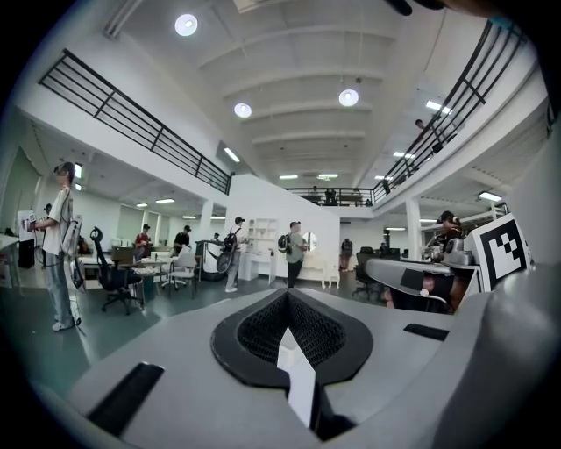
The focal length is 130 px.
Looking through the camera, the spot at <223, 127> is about 13 ft away.
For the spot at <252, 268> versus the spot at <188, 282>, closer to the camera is the spot at <188, 282>.
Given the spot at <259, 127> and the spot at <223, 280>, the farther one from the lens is the spot at <259, 127>.
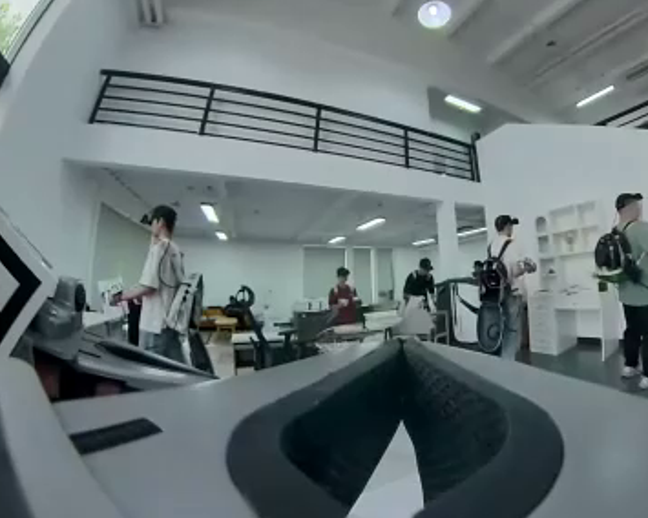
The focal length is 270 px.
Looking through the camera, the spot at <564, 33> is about 10 ft away.
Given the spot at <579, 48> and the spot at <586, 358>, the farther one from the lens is the spot at <579, 48>.
